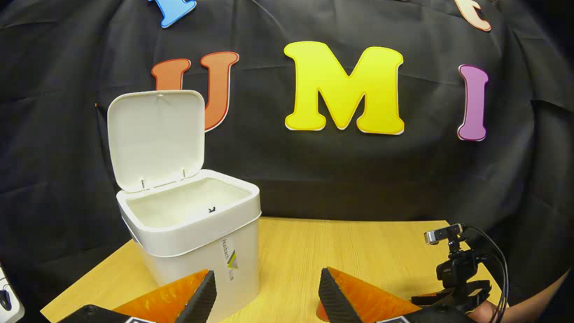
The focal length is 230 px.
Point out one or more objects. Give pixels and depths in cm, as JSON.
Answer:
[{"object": "bin", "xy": [197, 238], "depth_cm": 24.9}]

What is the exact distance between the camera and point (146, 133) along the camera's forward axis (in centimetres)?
33.0

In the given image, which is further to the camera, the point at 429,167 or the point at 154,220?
the point at 429,167

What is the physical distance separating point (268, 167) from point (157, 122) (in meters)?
0.378

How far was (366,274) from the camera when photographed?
18.00 inches

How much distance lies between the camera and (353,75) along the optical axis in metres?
0.571

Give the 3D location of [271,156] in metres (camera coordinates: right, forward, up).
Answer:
(-0.046, 0.654, 0.017)

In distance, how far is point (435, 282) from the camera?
0.392 m

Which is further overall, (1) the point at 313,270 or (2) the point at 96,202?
(2) the point at 96,202

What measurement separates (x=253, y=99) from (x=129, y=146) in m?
0.392

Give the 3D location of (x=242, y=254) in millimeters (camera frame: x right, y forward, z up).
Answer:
(-71, 326, -169)

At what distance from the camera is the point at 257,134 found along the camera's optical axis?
643 mm

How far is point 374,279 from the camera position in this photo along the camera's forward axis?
0.434 m

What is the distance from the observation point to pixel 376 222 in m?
0.698

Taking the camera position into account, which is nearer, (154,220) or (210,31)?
(154,220)

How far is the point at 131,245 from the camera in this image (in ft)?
1.689

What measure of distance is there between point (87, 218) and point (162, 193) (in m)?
0.625

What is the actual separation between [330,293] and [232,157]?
0.601 metres
